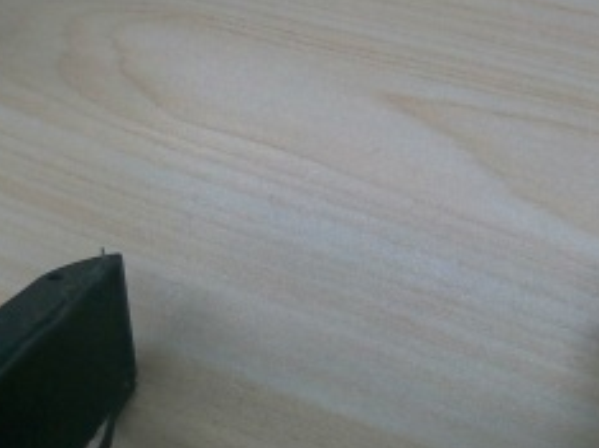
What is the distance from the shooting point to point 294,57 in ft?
0.442

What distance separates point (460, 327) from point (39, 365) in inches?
2.73

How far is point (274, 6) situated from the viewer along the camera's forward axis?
0.471 feet

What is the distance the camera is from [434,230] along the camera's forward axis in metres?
0.110

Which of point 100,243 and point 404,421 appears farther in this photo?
point 100,243

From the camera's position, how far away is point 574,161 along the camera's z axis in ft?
0.378

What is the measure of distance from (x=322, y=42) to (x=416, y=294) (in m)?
0.068

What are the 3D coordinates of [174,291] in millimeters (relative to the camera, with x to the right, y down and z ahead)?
(-24, 13, 108)

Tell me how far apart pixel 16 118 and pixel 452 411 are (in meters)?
0.113

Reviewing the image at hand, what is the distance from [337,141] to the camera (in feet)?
0.400

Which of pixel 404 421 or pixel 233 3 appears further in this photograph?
pixel 233 3

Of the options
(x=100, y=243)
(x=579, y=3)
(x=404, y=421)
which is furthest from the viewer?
(x=579, y=3)

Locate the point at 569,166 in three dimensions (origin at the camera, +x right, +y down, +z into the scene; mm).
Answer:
(58, -12, 115)

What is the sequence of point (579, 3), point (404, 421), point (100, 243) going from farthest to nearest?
point (579, 3) > point (100, 243) > point (404, 421)

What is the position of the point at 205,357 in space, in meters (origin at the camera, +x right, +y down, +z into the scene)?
(-0.017, 0.024, 0.101)

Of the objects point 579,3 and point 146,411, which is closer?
point 146,411

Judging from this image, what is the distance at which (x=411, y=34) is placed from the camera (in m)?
0.136

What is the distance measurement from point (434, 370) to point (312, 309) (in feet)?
0.082

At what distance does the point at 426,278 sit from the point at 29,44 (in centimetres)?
11.2

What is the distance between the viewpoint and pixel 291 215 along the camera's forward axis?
0.114 m

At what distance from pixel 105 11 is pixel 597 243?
130mm

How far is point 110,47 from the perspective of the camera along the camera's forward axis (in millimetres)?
140

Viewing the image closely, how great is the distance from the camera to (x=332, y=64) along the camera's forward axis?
0.133 meters
